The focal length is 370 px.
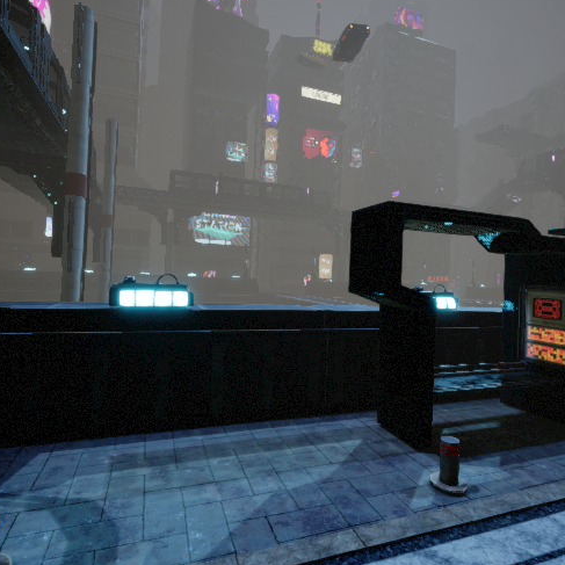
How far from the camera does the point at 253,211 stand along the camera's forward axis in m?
50.3

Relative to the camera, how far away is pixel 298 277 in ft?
208

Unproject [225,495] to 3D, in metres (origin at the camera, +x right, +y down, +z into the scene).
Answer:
(-0.67, 2.53, 4.53)

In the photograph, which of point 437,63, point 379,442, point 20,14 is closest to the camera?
point 379,442

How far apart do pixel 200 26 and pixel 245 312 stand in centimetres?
6512

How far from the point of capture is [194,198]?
46880mm

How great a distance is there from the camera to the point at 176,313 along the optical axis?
637 cm

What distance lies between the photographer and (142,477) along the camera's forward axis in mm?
4857

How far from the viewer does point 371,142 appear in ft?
230

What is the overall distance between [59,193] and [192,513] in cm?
1831

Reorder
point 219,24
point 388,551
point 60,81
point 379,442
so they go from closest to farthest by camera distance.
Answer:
point 388,551 → point 379,442 → point 60,81 → point 219,24

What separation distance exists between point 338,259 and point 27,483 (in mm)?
55762

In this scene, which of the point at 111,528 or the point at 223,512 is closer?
the point at 111,528

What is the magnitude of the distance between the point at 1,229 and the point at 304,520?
63.8m

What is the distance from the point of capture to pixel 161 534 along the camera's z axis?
3.85 m

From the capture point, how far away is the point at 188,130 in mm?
60248

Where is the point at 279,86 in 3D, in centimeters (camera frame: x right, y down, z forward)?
(-55, -3316, 6145)

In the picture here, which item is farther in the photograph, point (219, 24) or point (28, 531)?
point (219, 24)

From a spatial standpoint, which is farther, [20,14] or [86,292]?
[86,292]

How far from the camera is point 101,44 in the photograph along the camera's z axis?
5595 cm

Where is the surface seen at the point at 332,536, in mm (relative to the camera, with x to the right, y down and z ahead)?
(511, 2575, 3864)

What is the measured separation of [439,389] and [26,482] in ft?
19.7

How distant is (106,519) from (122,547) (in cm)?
51
